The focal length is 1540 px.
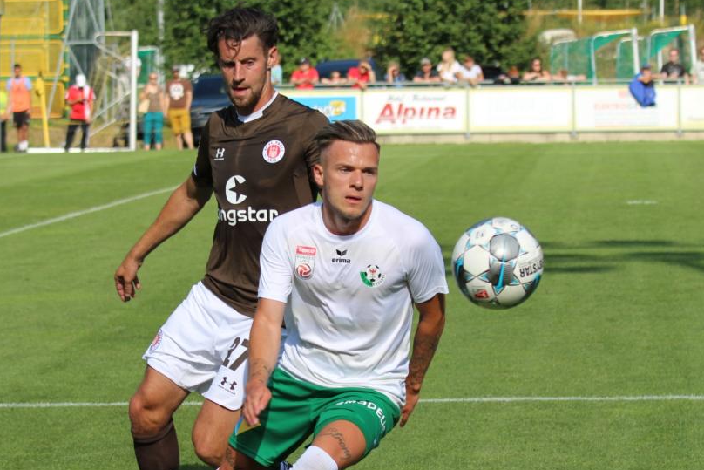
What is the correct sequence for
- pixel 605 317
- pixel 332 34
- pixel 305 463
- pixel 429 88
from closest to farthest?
pixel 305 463
pixel 605 317
pixel 429 88
pixel 332 34

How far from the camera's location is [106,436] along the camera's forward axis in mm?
8202

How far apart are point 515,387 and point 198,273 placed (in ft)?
19.1

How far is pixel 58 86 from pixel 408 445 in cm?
3824

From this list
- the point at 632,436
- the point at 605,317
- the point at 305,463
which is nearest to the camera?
the point at 305,463

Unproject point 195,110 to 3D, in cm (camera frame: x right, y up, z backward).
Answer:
(-378, 301, -3731)

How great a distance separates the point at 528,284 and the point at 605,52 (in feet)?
171

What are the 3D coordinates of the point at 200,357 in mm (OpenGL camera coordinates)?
(-599, -486, -6095)

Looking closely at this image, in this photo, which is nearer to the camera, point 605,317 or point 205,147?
point 205,147

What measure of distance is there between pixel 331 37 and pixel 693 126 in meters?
17.1

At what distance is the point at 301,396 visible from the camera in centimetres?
554

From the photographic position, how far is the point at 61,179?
26707 millimetres

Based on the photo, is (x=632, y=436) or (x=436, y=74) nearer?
(x=632, y=436)

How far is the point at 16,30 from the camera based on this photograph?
46.4 m

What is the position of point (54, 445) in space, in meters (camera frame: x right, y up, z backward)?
(-1.55, -1.09, -8.00)

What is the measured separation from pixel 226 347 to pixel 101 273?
29.2 feet

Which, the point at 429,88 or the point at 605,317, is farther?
the point at 429,88

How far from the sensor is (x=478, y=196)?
21.4 meters

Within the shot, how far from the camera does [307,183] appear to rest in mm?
6167

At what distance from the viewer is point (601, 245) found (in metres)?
16.3

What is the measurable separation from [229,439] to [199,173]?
1209 mm

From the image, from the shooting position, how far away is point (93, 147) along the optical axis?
37845mm

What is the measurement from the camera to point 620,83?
35.3 metres
